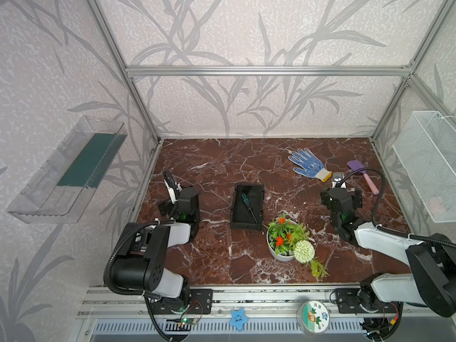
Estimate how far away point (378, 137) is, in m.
1.24
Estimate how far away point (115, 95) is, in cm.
93.0
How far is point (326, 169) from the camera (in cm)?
110.5
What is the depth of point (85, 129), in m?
0.79
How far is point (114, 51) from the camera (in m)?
0.87
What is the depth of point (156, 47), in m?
0.91
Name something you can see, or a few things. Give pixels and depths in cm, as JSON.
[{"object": "green handled screwdriver", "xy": [244, 197], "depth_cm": 97.8}, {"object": "black plastic bin", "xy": [247, 211], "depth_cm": 96.0}, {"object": "potted artificial flower plant", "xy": [288, 239], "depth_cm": 70.0}, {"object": "blue dotted work glove", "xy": [311, 168], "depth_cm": 110.7}]
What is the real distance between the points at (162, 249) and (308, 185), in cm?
72.3
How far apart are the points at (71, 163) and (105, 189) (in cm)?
20.6
